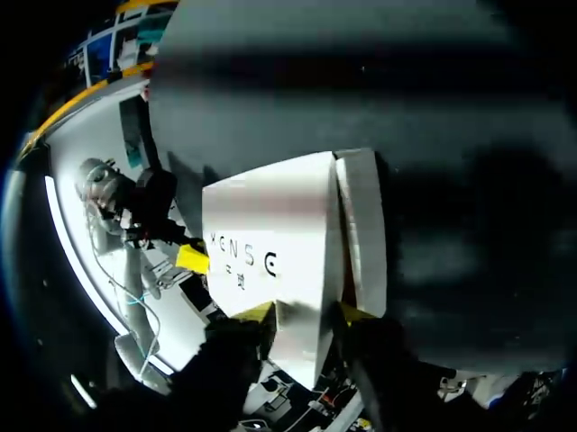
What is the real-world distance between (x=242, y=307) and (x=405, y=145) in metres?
0.193

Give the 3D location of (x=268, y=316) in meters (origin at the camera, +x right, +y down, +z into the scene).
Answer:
(-0.018, 0.045, 0.091)

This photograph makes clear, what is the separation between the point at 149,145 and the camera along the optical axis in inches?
31.94

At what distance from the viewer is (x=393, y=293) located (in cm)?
14.4

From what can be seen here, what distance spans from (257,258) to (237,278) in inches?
1.91

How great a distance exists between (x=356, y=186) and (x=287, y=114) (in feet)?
0.275

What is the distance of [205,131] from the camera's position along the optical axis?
0.704 feet

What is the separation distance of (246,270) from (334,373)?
151.5 centimetres

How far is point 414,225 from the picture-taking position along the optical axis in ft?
0.347

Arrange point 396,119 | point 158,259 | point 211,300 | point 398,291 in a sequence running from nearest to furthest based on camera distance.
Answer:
point 396,119, point 398,291, point 211,300, point 158,259

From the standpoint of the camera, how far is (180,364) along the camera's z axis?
234.2 cm

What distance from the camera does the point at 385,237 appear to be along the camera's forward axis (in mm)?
117

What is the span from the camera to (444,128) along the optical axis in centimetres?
6.5

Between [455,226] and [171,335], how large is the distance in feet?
12.399

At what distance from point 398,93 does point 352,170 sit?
2.13 inches

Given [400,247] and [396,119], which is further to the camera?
[400,247]

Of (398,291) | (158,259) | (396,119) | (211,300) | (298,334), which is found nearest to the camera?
(396,119)

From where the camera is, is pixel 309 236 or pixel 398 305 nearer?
pixel 309 236

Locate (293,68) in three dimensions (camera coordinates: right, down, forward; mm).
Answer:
(-6, -116, 98)

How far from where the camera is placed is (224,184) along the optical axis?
174 millimetres

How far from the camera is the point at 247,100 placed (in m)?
0.140

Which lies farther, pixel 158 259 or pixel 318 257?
pixel 158 259

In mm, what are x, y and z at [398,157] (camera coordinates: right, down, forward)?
(55, -42, 93)
